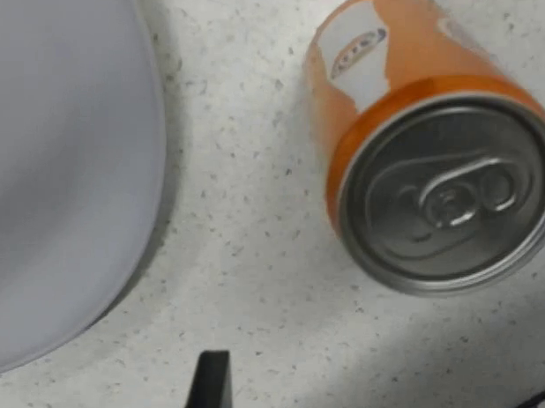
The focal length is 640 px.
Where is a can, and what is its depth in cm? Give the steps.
Pixel: (444, 160)
Endpoints: (337, 232), (498, 67)
Span in the image = sqrt((498 - 337)^2 + (232 - 67)^2) = 231 px
Actual span: about 5.1 cm
Distance = focal length * actual span / span in the image = 640 * 5.1 / 231 = 14.1 cm
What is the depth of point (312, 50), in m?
0.216
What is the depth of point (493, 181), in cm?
14.8
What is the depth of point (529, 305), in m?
0.302
